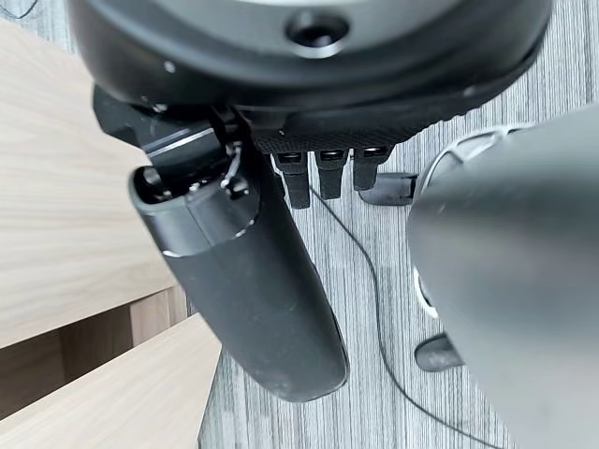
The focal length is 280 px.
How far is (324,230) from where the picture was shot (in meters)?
0.628

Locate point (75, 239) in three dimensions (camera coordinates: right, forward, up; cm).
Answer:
(-33.1, 42.1, -0.9)

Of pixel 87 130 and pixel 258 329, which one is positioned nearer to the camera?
pixel 258 329

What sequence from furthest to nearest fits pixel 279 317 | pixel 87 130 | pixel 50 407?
pixel 87 130, pixel 50 407, pixel 279 317

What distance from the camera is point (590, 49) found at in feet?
1.587

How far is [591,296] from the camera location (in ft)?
0.253

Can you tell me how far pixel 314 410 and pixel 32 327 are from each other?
0.591m

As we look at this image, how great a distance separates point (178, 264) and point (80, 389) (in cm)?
44.1

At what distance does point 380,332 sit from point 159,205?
645 mm

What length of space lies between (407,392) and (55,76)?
85.8 cm

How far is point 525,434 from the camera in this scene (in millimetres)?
94

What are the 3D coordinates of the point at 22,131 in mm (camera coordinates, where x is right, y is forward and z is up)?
(-353, 360, 131)

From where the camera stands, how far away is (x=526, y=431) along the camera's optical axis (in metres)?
0.093

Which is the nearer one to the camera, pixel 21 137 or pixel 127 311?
pixel 21 137

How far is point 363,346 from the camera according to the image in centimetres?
64.2

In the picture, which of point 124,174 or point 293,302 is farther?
point 124,174

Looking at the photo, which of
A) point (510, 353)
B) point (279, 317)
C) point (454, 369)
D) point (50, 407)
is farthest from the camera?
point (454, 369)

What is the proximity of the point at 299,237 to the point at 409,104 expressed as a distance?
0.147ft

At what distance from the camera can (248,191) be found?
0.065m

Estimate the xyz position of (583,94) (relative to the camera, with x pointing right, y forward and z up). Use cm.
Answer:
(50.6, 49.2, 24.8)

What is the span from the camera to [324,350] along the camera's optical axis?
9.0 cm

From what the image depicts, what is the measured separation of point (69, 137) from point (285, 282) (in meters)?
0.505

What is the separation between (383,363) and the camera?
0.636 m
